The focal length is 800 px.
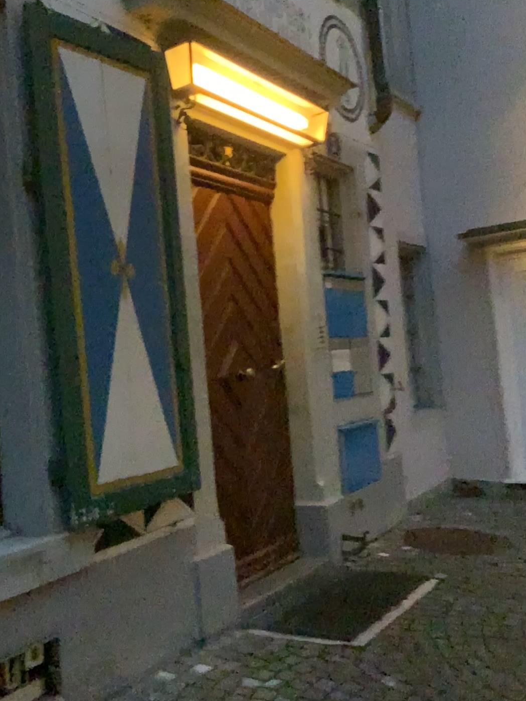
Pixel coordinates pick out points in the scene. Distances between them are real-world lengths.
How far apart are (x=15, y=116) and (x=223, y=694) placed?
2266 millimetres

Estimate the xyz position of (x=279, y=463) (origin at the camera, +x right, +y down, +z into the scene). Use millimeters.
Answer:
(98, 662, 4693)

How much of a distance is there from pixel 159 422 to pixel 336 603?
54.3 inches

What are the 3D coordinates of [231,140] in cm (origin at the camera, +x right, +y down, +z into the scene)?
(-18, -116, 441)

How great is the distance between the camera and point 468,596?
397 cm

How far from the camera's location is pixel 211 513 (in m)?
3.70

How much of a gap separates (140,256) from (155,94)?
72cm

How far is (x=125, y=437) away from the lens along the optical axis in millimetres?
3106

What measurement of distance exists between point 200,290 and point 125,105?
1.08 m

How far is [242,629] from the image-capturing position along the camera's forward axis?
3655 millimetres

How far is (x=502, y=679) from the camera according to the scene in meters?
3.10

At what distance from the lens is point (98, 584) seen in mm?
3022

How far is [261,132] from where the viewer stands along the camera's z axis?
4.43 meters

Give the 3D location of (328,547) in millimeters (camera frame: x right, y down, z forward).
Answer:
(384, 1147, 4708)

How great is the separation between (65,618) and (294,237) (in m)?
2.70

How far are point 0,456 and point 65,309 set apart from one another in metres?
0.58

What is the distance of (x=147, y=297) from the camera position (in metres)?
3.29

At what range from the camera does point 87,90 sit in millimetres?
3086
